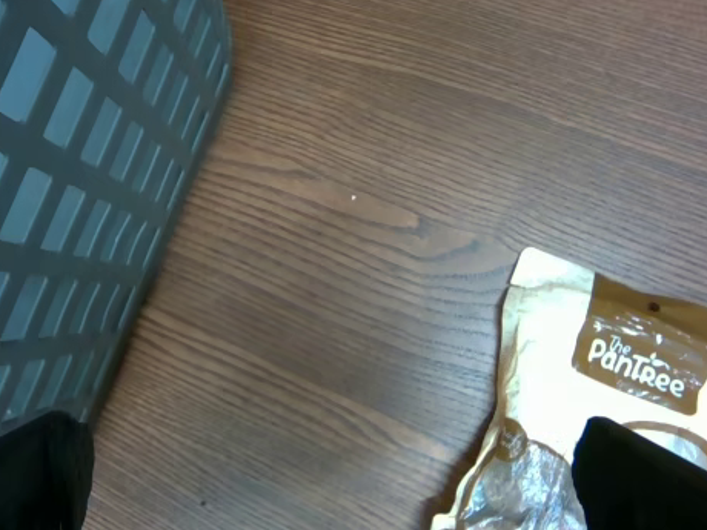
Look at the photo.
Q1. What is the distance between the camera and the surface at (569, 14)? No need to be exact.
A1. The surface at (569, 14) lies at roughly 33cm from the camera.

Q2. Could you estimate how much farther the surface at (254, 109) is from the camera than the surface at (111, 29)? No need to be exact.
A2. Taking the surface at (111, 29) as the reference, the surface at (254, 109) is farther away by 16cm.

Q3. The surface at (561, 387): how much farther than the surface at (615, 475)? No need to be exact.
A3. From the camera, the surface at (561, 387) is more distant than the surface at (615, 475) by 20cm.

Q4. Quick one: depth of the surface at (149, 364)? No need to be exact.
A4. The z-distance from the camera to the surface at (149, 364) is 32cm.

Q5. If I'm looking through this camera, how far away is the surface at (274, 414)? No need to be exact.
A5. The surface at (274, 414) has a depth from the camera of 31cm.

